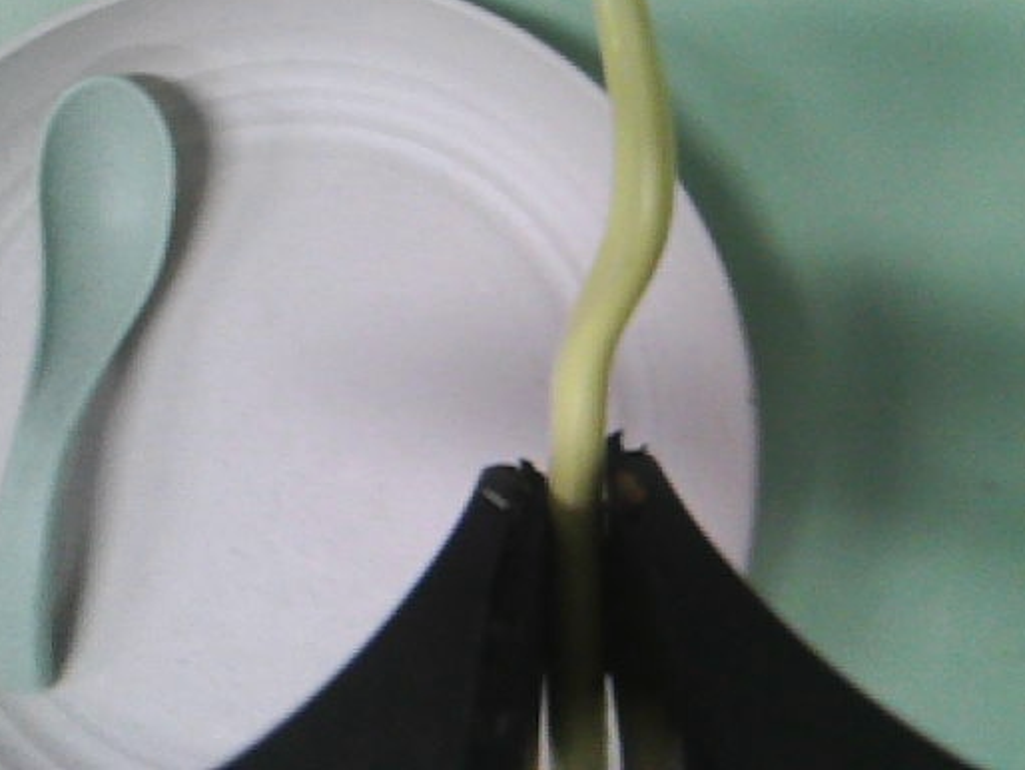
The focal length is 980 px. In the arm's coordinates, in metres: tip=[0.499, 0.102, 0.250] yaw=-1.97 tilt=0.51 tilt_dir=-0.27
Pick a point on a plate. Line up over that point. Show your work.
Plate: at (393, 160)
Going straight down, the gripper lands at: (579, 537)
Error right in the picture ≈ -0.052 m
Error up in the picture ≈ 0.078 m
Picture right, in the arm's axes = (cos(yaw), sin(yaw)) = (cos(-1.97), sin(-1.97)) = (-0.389, -0.921)
Picture up, in the arm's axes = (-sin(yaw), cos(yaw)) = (0.921, -0.389)
Move = error right * picture right + error up * picture up = -0.052 * (-0.389, -0.921) + 0.078 * (0.921, -0.389) = (0.092, 0.018) m
Target = tip + move = (0.499, 0.102) + (0.092, 0.018) = (0.591, 0.120) m
Length of the move = sqrt(0.092^2 + 0.018^2) = 0.094 m
Lined up before moving (within 0.02 m)? 0.094 >= 0.02, so no
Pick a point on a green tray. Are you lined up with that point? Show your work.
Green tray: at (930, 112)
Going straight down, the gripper lands at: (579, 537)
Error right in the picture ≈ 0.080 m
Error up in the picture ≈ 0.086 m
Picture right, in the arm's axes = (cos(yaw), sin(yaw)) = (cos(-1.97), sin(-1.97)) = (-0.389, -0.921)
Picture up, in the arm's axes = (-sin(yaw), cos(yaw)) = (0.921, -0.389)
Move = error right * picture right + error up * picture up = 0.080 * (-0.389, -0.921) + 0.086 * (0.921, -0.389) = (0.048, -0.107) m
Target = tip + move = (0.499, 0.102) + (0.048, -0.107) = (0.547, -0.005) m
Length of the move = sqrt(0.048^2 + (-0.107)^2) = 0.117 m
Lined up (within 0.02 m)? 0.117 >= 0.02, so no
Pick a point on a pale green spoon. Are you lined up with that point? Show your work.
Pale green spoon: at (106, 186)
Going straight down, the gripper lands at: (579, 537)
Error right in the picture ≈ -0.122 m
Error up in the picture ≈ 0.072 m
Picture right, in the arm's axes = (cos(yaw), sin(yaw)) = (cos(-1.97), sin(-1.97)) = (-0.389, -0.921)
Picture up, in the arm's axes = (-sin(yaw), cos(yaw)) = (0.921, -0.389)
Move = error right * picture right + error up * picture up = -0.122 * (-0.389, -0.921) + 0.072 * (0.921, -0.389) = (0.114, 0.084) m
Target = tip + move = (0.499, 0.102) + (0.114, 0.084) = (0.613, 0.186) m
Length of the move = sqrt(0.114^2 + 0.084^2) = 0.142 m
Lined up (within 0.02 m)? 0.142 >= 0.02, so no
